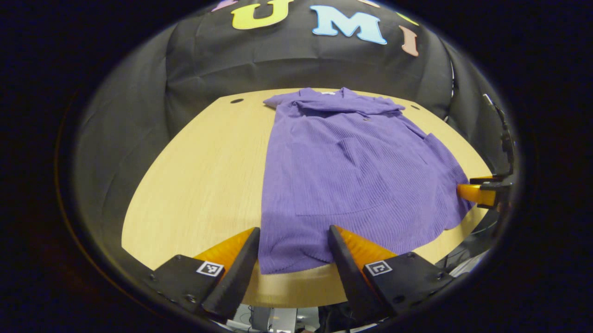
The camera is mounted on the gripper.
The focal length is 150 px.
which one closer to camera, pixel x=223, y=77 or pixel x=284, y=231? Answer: pixel x=284, y=231
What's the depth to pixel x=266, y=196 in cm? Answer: 17.5 cm
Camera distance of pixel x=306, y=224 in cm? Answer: 14.6 cm
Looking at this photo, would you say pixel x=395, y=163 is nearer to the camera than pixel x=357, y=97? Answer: yes
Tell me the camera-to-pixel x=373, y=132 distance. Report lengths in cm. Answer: 26.0 cm
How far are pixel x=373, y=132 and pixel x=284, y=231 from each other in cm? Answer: 25.8 cm
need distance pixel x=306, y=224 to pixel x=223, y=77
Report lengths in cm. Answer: 86.6 cm
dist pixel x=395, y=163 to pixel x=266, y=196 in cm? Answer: 20.4 cm
